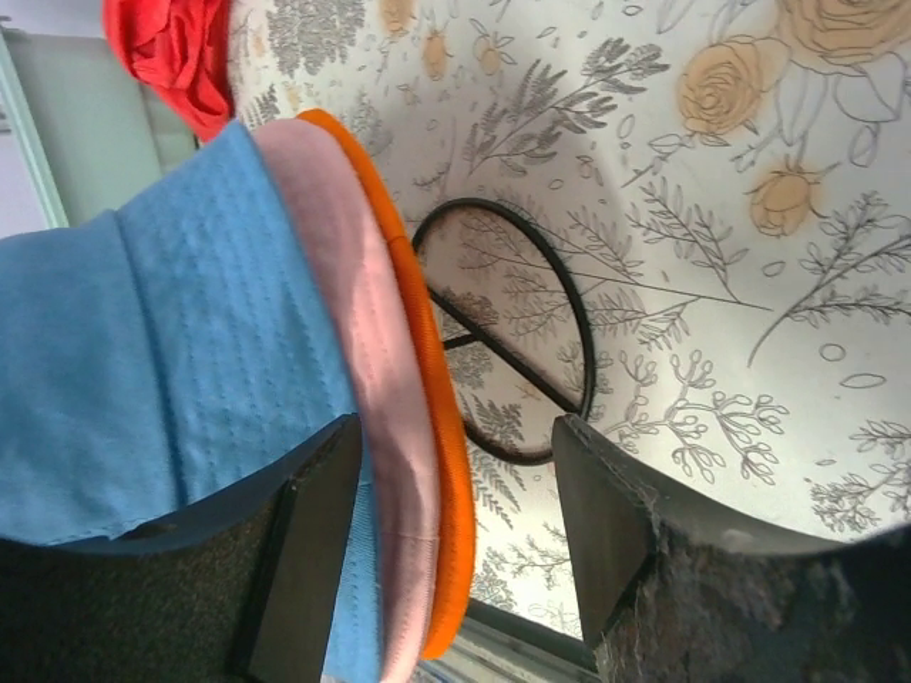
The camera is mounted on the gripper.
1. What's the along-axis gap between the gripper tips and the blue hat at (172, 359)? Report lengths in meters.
about 0.014 meters
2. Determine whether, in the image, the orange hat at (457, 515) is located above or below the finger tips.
below
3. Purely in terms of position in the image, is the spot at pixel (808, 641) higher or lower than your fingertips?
lower
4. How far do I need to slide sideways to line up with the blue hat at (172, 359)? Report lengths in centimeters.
left 7.9 centimeters
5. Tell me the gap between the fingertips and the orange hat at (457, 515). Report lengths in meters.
about 0.031 meters
